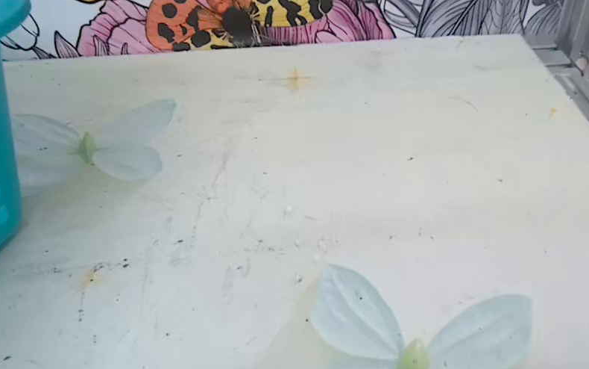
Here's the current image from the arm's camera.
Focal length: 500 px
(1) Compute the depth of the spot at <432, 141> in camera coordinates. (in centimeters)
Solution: 32.0 cm
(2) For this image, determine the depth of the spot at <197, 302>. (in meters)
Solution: 0.244 m
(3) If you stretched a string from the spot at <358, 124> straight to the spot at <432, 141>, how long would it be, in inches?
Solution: 2.0 in
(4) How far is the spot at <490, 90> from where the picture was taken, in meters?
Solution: 0.359 m
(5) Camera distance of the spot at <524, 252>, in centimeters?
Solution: 24.7 cm
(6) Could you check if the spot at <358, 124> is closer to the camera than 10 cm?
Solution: no
